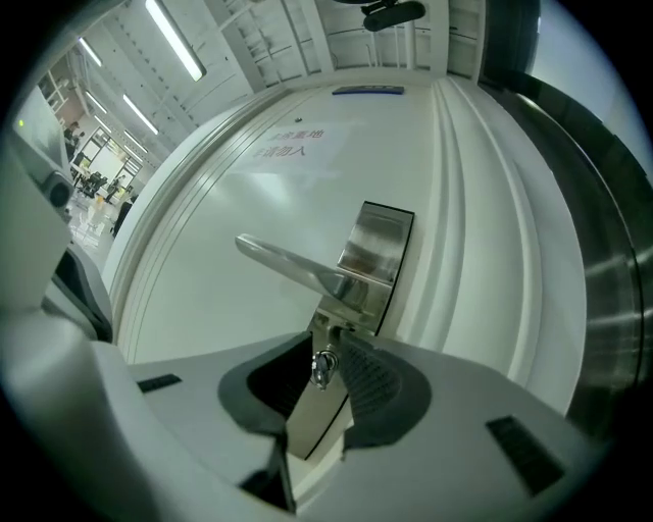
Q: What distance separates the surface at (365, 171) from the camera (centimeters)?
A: about 23.3 cm
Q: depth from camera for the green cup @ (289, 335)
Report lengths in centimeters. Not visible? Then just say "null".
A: null
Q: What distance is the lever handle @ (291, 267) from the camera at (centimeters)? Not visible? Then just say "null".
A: about 12.4 cm
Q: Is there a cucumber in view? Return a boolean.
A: false
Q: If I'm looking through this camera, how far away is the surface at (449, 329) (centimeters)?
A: about 10.1 cm
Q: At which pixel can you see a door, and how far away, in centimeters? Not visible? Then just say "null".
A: (224, 194), 31.2 cm
